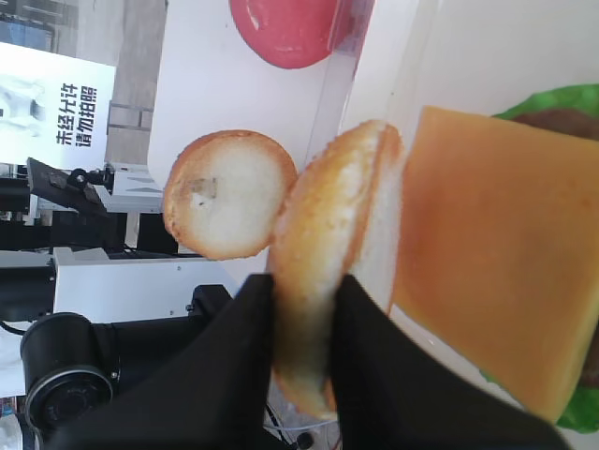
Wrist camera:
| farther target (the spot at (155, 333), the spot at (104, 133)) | The spot at (104, 133). |
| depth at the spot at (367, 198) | 114 millimeters. |
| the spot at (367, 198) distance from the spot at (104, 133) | 2947 millimeters. |
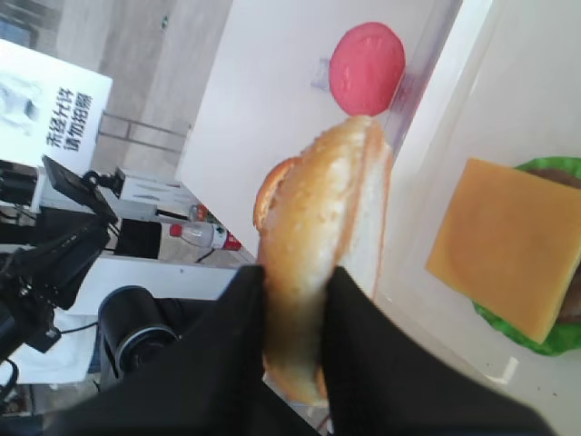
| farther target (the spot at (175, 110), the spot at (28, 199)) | The spot at (175, 110). |
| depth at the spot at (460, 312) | 338 millimeters. |
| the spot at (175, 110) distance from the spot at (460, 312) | 3206 millimeters. |
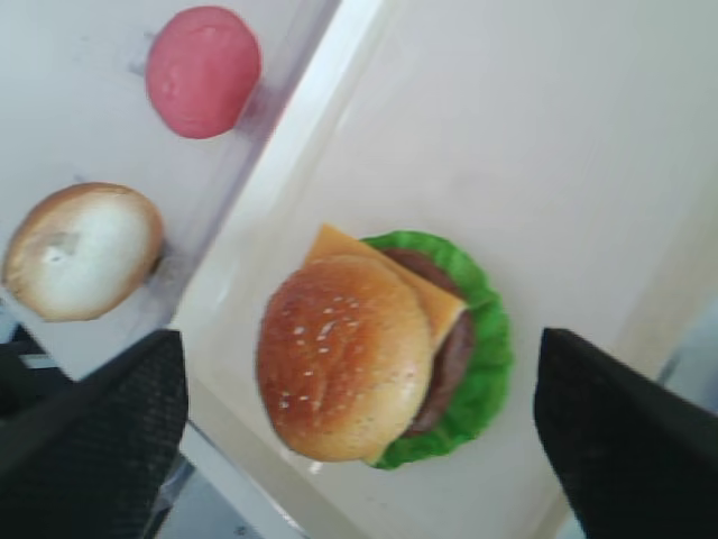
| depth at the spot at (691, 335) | 246 millimeters. |
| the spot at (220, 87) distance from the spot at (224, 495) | 256 millimeters. |
